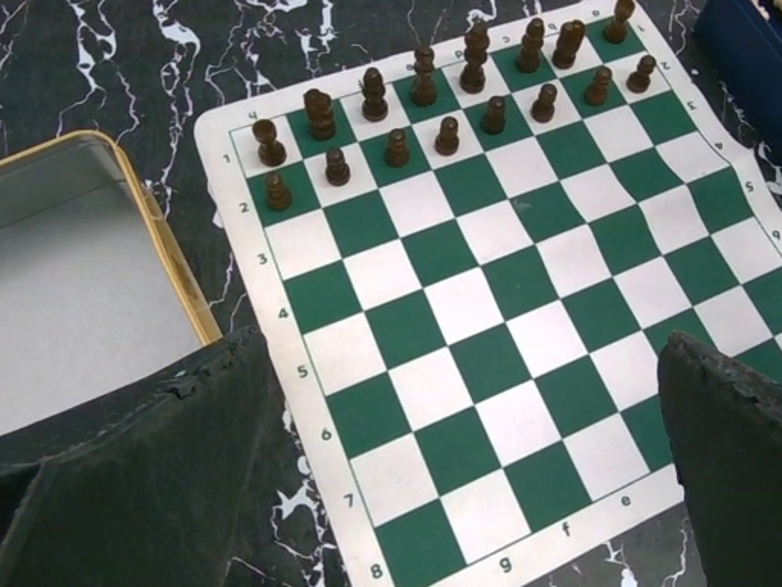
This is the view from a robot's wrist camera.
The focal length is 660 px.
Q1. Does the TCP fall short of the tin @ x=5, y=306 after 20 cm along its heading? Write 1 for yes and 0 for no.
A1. 0

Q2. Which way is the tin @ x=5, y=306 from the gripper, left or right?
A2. The answer is left.

